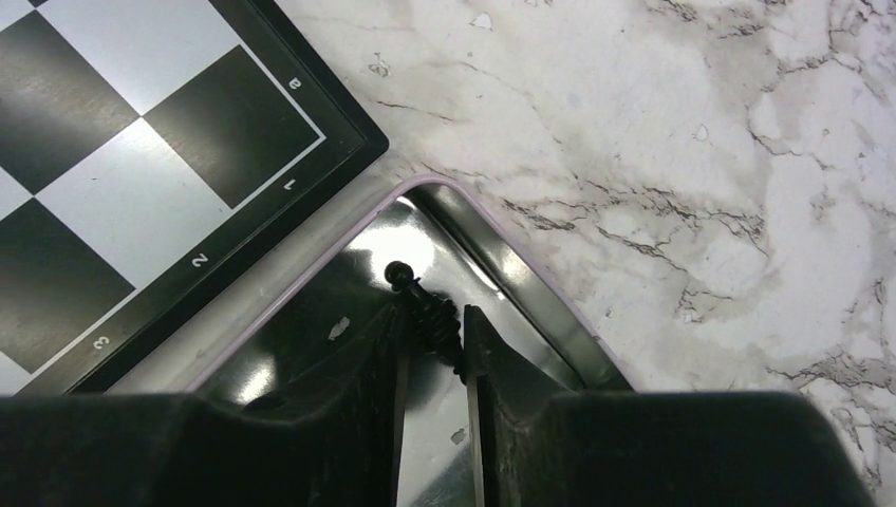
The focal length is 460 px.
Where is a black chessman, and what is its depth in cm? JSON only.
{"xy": [428, 311], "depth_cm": 15.4}
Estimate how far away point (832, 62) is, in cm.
20.9
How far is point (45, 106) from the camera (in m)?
0.110
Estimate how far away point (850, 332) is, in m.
0.225
